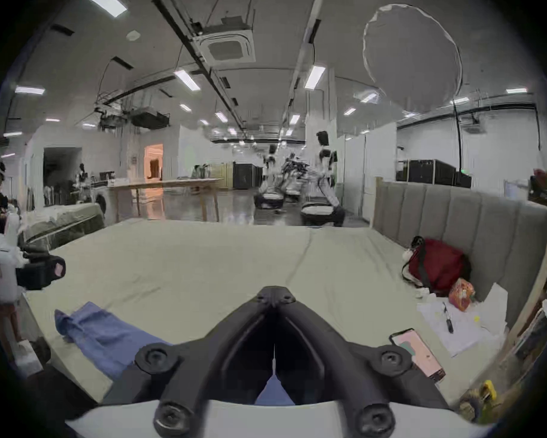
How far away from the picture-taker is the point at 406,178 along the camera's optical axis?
3.40 meters

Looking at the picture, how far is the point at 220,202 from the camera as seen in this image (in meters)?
5.16

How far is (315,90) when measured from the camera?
5.01m

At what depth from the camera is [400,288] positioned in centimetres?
42.8

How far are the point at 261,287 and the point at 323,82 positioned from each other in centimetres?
711.3

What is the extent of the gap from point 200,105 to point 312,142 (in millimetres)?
5758

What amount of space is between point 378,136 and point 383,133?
0.18 metres

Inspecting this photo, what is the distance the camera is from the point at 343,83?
5240mm

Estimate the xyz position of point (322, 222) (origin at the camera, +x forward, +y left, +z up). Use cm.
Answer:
(250.3, -73.3, -4.6)

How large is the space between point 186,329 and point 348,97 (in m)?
8.77

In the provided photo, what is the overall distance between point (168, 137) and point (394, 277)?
26.790 feet

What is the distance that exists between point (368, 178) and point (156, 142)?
802.4cm

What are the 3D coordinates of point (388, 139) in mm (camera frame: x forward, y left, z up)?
(2129, -1837, 1259)

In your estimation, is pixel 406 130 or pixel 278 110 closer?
pixel 406 130

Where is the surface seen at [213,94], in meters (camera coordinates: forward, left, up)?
(6.100, 2.748, 5.650)

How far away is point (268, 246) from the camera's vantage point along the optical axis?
0.79 meters

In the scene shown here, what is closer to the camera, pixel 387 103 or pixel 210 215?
pixel 210 215

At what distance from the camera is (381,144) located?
236.0 centimetres

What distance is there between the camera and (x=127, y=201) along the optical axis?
2208mm

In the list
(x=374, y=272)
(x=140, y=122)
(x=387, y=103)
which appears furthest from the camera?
(x=387, y=103)

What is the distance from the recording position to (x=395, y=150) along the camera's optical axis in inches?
78.33

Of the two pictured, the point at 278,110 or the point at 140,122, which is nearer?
the point at 140,122

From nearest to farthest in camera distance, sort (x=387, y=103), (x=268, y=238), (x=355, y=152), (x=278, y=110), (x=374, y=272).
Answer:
1. (x=374, y=272)
2. (x=268, y=238)
3. (x=355, y=152)
4. (x=387, y=103)
5. (x=278, y=110)
